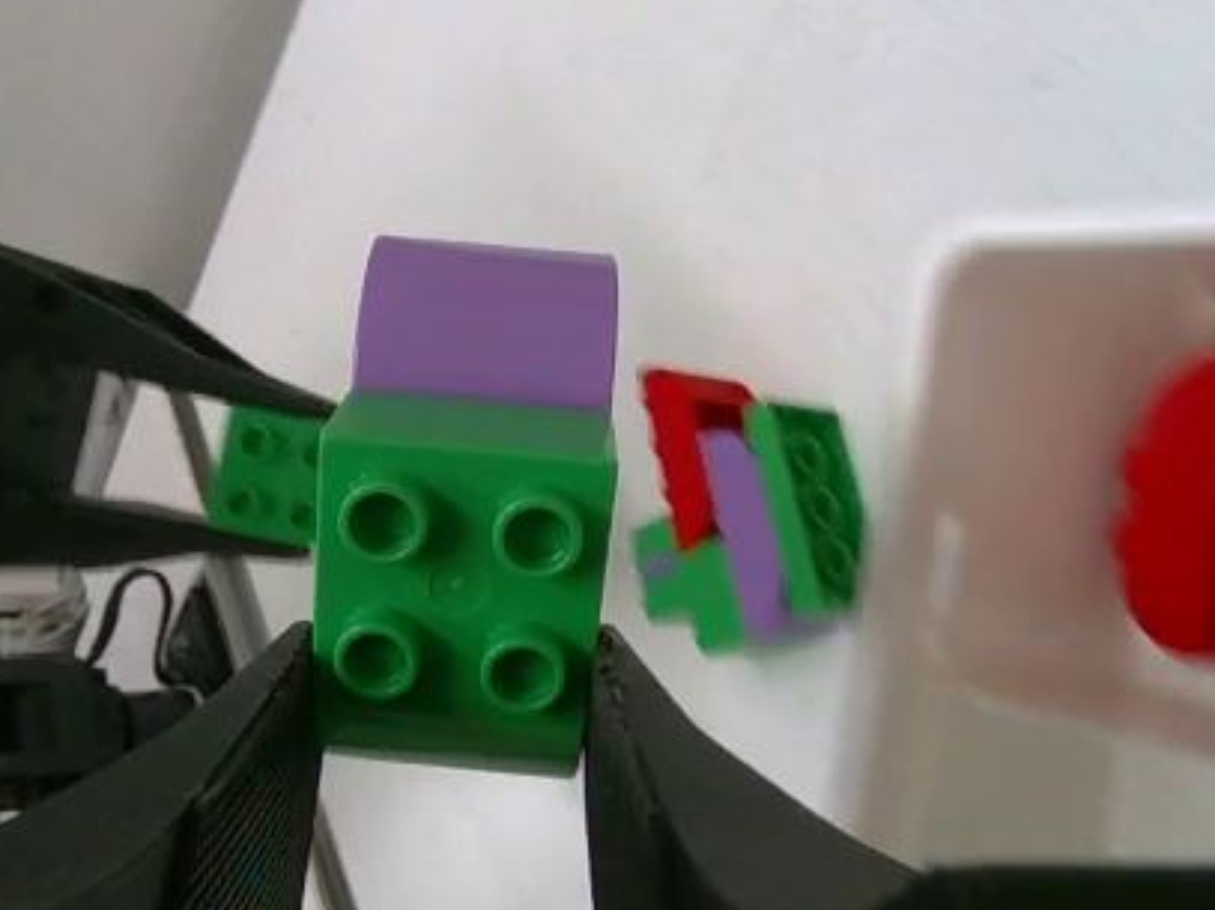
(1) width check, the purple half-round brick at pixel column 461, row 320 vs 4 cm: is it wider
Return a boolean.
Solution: false
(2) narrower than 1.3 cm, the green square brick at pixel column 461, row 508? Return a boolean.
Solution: false
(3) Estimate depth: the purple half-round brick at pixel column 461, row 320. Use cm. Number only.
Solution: 14.4
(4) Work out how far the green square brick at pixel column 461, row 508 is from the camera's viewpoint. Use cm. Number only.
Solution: 12.6
